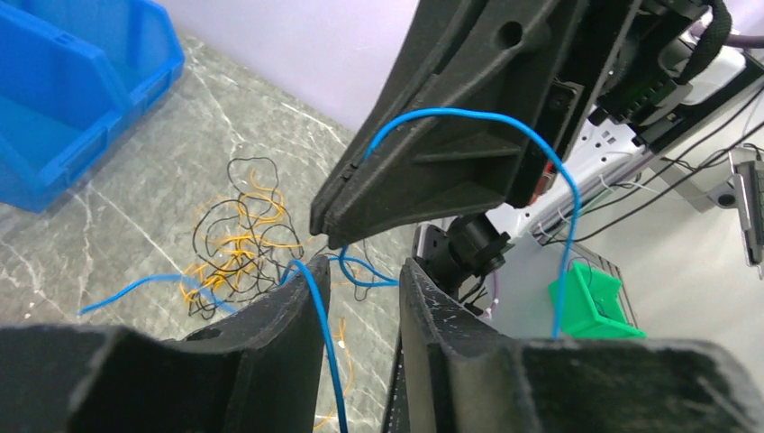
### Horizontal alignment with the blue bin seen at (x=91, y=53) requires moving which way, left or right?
left

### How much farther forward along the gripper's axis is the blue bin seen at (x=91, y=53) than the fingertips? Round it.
12 inches

